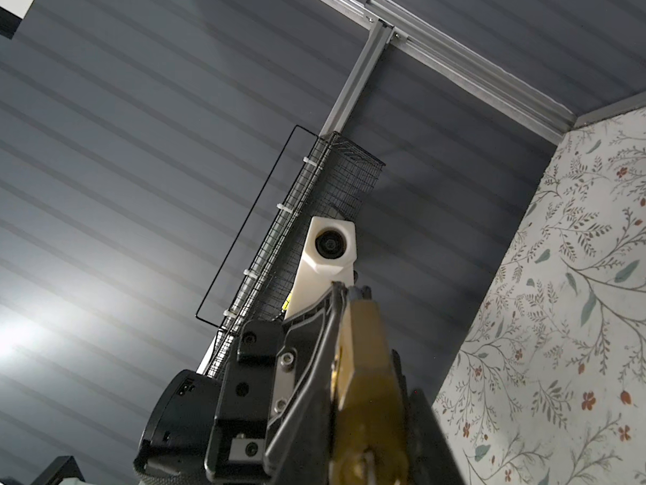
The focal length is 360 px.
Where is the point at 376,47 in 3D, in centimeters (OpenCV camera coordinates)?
(9.7, -33.2, 61.6)

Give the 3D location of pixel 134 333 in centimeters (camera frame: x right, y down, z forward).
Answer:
(-32.8, 14.6, 71.2)

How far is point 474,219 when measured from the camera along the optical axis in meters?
0.650

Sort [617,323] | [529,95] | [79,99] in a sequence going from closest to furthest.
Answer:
[617,323] → [529,95] → [79,99]

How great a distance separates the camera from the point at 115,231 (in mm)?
697

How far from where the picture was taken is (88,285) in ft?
2.327

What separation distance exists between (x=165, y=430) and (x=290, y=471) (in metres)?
0.215

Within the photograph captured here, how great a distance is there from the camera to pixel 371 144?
65.1 centimetres

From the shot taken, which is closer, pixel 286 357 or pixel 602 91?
pixel 286 357

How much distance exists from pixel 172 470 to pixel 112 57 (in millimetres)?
665

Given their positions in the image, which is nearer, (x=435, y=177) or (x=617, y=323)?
(x=617, y=323)

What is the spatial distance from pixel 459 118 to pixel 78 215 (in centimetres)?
70.5

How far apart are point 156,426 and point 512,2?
1.888ft

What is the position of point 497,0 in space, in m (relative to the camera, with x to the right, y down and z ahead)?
(0.242, -0.315, 0.444)

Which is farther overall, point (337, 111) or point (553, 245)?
point (337, 111)

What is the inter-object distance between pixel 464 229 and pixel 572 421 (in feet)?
1.221

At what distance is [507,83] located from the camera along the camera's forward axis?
59.7 cm

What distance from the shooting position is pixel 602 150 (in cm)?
44.2

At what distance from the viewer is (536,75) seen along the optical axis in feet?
1.791

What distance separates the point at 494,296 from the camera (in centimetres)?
57.3

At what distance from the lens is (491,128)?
0.632m

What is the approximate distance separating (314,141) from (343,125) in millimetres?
61

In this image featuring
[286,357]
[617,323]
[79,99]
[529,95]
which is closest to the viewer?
[286,357]
